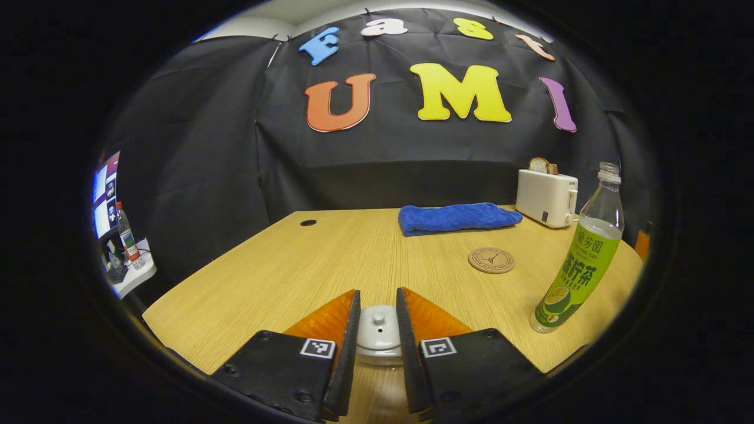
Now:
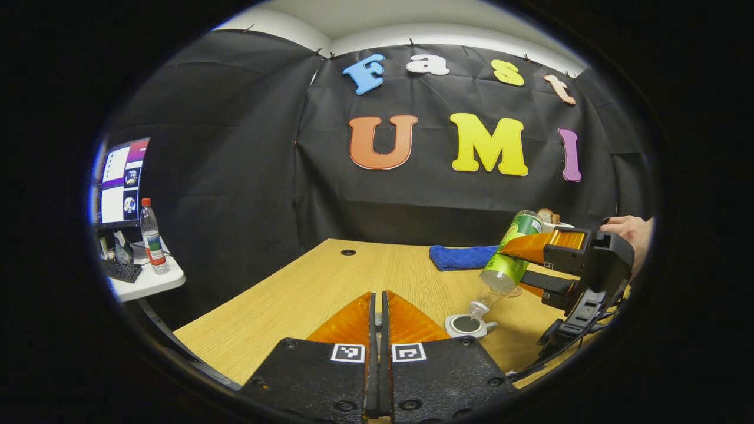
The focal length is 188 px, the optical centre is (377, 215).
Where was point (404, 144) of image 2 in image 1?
[363, 101]
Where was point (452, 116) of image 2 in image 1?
[413, 67]
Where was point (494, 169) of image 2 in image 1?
[469, 116]
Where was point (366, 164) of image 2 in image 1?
[323, 127]
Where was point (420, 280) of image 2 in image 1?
[376, 248]
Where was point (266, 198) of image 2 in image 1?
[231, 180]
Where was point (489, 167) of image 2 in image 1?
[462, 114]
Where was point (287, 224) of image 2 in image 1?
[257, 203]
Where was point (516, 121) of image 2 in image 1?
[489, 68]
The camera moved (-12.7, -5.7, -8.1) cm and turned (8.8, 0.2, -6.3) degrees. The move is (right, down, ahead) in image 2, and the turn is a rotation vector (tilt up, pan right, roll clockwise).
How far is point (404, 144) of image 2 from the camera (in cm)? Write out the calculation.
Same point in image 1: (363, 101)
Lens distortion: too large to triangulate
Depth by eye ≈ 74.6 cm
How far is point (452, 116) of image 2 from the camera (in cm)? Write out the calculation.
Same point in image 1: (413, 67)
Lens distortion: too large to triangulate
Depth by eye ≈ 66.5 cm
